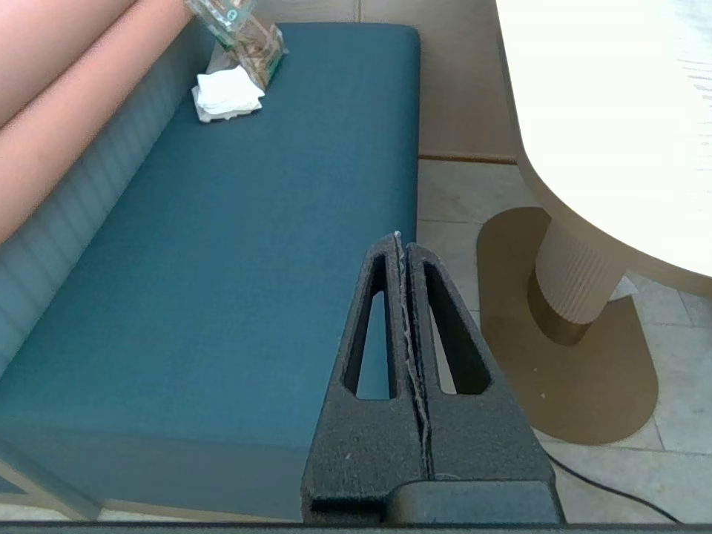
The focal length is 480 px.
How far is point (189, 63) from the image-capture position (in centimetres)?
109.9

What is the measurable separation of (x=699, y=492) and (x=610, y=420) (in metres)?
0.204

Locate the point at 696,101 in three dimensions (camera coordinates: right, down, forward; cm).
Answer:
(34.3, -16.6, 48.5)

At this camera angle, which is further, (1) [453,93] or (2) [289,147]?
(1) [453,93]

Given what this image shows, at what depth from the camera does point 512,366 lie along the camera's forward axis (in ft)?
3.720

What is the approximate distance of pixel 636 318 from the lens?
3.987 feet

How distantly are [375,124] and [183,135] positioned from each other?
40.0 cm

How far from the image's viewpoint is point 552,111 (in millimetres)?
470

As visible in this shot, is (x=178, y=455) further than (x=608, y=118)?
Yes

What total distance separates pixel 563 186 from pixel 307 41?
1.094m

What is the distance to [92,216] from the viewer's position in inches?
31.81

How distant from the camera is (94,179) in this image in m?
0.810

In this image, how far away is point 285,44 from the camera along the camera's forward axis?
129.1 cm

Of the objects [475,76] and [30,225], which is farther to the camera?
[475,76]

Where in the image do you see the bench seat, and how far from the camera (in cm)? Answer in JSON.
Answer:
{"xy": [212, 259], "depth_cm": 76.2}

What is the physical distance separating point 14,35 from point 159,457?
558mm

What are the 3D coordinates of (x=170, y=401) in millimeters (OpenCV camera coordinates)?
(-234, 170, 606)

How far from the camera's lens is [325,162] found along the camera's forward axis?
927 mm
